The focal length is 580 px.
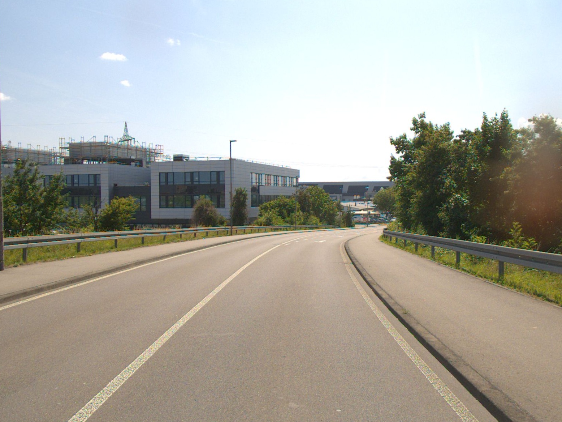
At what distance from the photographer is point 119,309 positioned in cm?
938

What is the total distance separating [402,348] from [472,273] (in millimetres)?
7870

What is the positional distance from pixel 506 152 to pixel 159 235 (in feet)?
59.3

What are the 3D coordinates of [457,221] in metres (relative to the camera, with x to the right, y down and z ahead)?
(8.99, 0.51, 29.54)

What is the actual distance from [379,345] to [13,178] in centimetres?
2267

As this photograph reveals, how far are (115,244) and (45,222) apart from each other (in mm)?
4002

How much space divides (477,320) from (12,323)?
21.2 ft

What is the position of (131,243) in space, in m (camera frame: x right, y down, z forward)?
(-7.04, 1.44, 27.64)

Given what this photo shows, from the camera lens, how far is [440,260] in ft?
58.8

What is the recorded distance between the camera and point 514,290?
10.8 metres

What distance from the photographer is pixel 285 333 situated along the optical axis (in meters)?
7.63

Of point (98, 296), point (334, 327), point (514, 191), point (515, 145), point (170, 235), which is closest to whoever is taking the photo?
point (334, 327)

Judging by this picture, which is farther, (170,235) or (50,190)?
(170,235)

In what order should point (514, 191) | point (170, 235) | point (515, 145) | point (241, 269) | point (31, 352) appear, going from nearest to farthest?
point (31, 352)
point (241, 269)
point (514, 191)
point (515, 145)
point (170, 235)

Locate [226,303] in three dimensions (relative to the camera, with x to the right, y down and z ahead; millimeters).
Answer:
(-955, 1536, 10226)

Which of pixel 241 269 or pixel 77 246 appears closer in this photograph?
pixel 241 269

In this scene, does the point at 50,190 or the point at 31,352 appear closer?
the point at 31,352

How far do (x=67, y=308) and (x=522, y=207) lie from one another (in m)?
17.2

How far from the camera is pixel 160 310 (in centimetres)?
932

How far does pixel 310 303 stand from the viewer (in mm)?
10277

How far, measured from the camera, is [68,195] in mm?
25842

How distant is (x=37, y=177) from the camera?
25.1 m

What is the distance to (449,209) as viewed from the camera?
29.8 m
